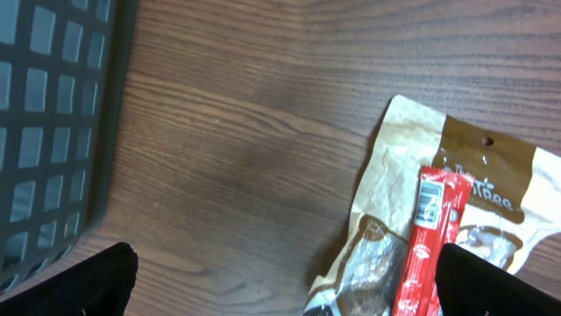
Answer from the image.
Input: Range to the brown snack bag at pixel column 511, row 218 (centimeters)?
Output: Around 20.5 centimetres.
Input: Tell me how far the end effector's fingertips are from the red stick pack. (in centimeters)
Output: Looks like 15.7 centimetres.
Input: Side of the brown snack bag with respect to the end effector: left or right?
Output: Confirmed: right.
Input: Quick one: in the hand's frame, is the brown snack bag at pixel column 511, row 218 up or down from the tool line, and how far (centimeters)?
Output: It's 5.6 centimetres down in the gripper's frame.
